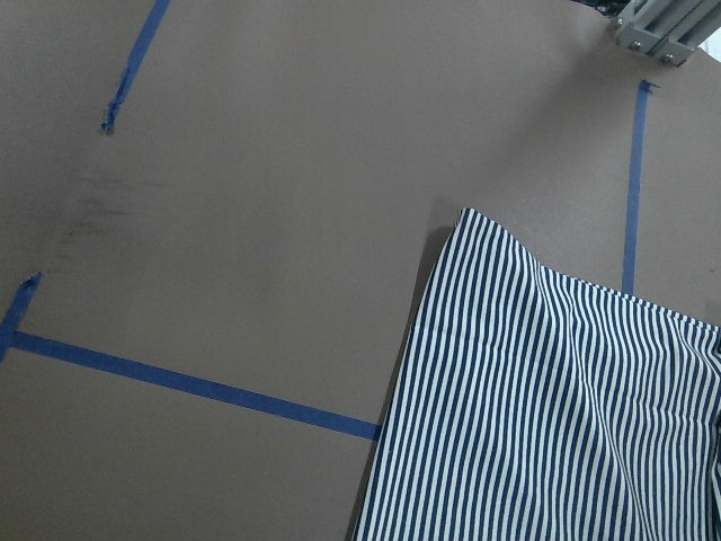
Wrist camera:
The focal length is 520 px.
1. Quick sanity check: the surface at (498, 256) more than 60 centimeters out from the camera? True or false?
False.
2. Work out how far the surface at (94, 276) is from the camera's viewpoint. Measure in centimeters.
~32.8 centimeters.
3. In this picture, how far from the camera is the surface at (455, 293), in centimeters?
~36.6 centimeters.
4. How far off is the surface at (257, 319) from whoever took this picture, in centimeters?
~33.9 centimeters.
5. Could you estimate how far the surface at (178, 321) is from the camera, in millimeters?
~329 millimeters.
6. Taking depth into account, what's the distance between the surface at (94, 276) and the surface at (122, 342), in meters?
~0.046 meters.
